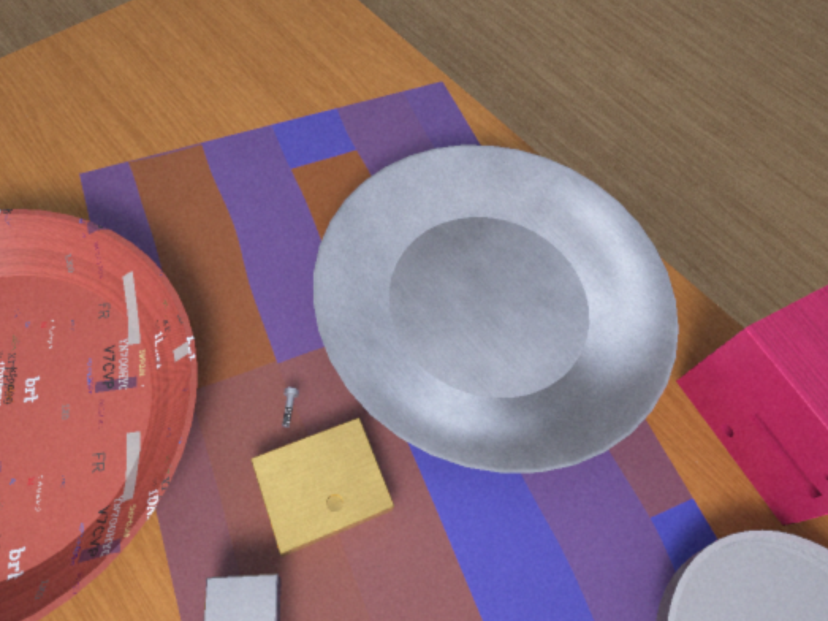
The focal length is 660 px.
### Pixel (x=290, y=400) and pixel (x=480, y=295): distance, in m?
0.150 m.

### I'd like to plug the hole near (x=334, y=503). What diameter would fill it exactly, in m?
0.010 m.

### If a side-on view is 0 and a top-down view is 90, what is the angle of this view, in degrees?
63°.

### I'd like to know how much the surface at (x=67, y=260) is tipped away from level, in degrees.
46°.

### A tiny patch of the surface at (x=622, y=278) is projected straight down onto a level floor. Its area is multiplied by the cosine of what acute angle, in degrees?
26°.

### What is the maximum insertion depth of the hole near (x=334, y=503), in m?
0.004 m.

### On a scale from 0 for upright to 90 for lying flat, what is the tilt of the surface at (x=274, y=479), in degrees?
90°.

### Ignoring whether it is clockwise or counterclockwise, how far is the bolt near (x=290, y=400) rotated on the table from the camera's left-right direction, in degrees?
85°.

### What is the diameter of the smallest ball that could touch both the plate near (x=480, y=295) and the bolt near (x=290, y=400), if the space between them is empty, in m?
0.030 m.

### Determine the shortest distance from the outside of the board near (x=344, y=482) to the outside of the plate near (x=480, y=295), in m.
0.011 m.

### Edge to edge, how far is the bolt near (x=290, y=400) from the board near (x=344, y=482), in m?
0.013 m.

